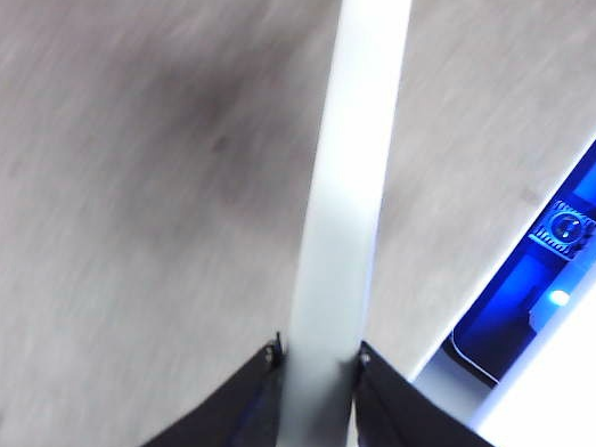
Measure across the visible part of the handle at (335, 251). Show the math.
Real size ≈ 1.6 cm
Edges: (301, 247), (373, 257)
Size in the image = √((373 − 301)² + (257 − 247)²) = 73 px
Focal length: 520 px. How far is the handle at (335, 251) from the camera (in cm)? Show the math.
Depth = focal length × real size ÷ size in the image = 520 × 1.6 ÷ 73 = 11.4 cm
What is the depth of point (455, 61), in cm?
25.3
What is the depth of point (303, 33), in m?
0.266
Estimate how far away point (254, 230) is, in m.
0.276
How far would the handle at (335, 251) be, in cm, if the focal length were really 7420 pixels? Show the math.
Depth = focal length × real size ÷ size in the image = 7420 × 1.6 ÷ 73 = 162.6 cm
